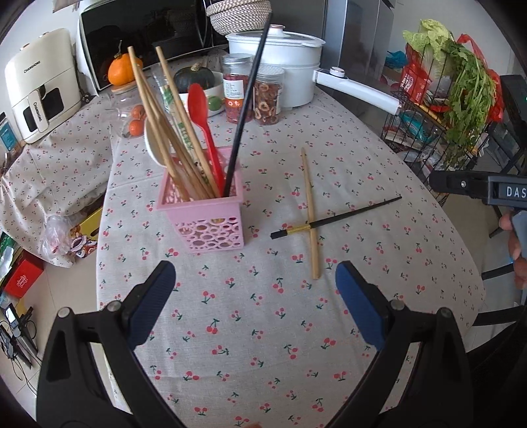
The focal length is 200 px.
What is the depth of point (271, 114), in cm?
38.2
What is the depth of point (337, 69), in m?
0.34
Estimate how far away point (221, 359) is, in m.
0.16
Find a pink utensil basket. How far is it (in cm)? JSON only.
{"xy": [209, 225], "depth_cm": 19.4}
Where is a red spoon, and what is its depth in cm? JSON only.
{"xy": [198, 106], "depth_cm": 18.0}
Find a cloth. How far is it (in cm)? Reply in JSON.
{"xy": [255, 340], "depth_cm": 17.7}
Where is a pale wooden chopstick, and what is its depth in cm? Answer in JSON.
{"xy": [315, 268], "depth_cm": 22.0}
